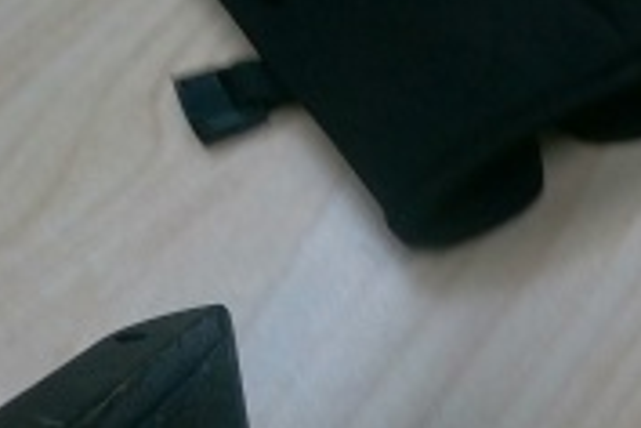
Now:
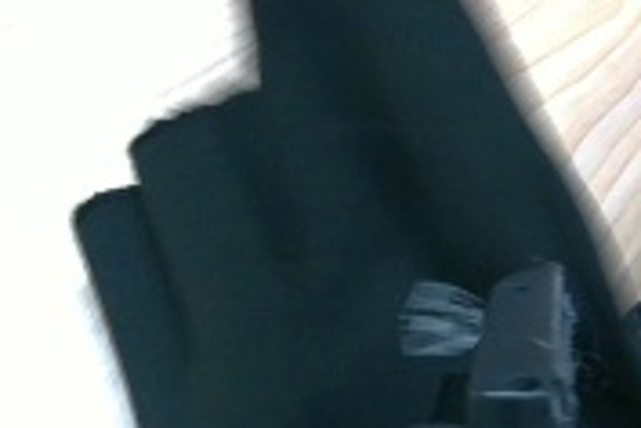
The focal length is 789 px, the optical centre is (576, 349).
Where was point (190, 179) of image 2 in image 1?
out of view
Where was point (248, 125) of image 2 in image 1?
out of view
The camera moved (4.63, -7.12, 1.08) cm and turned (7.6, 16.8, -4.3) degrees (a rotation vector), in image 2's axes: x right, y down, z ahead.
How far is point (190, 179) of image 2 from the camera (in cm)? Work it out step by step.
In image 1: out of view, so can't triangulate
Depth ~ 18.3 cm
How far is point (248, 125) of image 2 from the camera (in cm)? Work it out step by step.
In image 1: out of view, so can't triangulate
Depth ~ 19.7 cm
